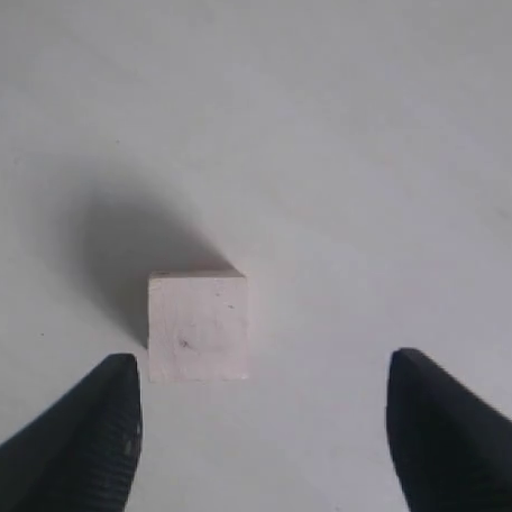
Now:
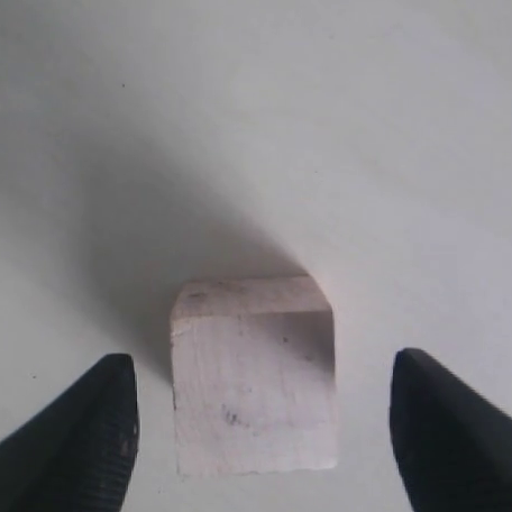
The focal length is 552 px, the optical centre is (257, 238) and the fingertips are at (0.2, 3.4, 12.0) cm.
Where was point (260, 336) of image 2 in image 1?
[202, 292]
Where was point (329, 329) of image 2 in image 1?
[245, 291]
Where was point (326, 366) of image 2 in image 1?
[242, 312]
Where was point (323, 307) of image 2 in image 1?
[241, 277]
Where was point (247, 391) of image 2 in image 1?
[193, 326]
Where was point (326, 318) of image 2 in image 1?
[242, 282]
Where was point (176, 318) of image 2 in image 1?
[152, 278]
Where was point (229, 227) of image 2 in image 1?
[182, 234]
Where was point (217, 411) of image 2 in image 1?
[174, 339]
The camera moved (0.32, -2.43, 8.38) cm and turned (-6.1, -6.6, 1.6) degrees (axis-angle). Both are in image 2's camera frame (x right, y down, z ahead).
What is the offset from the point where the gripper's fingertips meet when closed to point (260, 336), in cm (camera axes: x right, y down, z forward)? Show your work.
Match in image 1: (202, 292)
Lens distortion: small
With the camera's turn undone = (202, 292) rotated by (6.1, 6.6, -1.6) degrees = (267, 234)
Parallax in y = 234 - 336 = -102 px
Pixels from centre = 234 - 238 = -4 px
Depth = (focal length * move down - pixels from centre * move ahead) / parallax = (552 * (-2.43) - (-4) * 8.38) / (-102) = (-1341.36 - (-33.52)) / (-102) = -1307.84 / (-102) = 12.8 cm
Right of the camera = (x - centre x) * depth / focal length = (260 - 257) * 12.8 / 552 = 0.1 cm
Down from the camera = (y - centre y) * depth / focal length = (336 - 238) * 12.8 / 552 = 2.3 cm
Offset = (right, down, depth) - fingertips = (0.1, 2.3, 12.8) - (0.2, 3.4, 12.0) = (-0.1, -1.1, 0.8) cm
Between the fingers? maybe
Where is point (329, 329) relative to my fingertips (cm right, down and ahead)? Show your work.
Match in image 1: (245, 291)
Lens distortion: small
With the camera's turn undone = (245, 291) rotated by (6.1, 6.6, -1.6) degrees = (309, 232)
Parallax in y = 232 - 329 = -97 px
Pixels from centre = 232 - 238 = -6 px
Depth = (focal length * move down - pixels from centre * move ahead) / parallax = (552 * (-2.43) - (-6) * 8.38) / (-97) = (-1341.36 - (-50.28)) / (-97) = -1291.08 / (-97) = 13.3 cm
Right of the camera = (x - centre x) * depth / focal length = (329 - 257) * 13.3 / 552 = 1.7 cm
Down from the camera = (y - centre y) * depth / focal length = (329 - 238) * 13.3 / 552 = 2.2 cm
Offset = (right, down, depth) - fingertips = (1.7, 2.2, 13.3) - (0.2, 3.4, 12.0) = (1.5, -1.2, 1.3) cm
Between the fingers? no
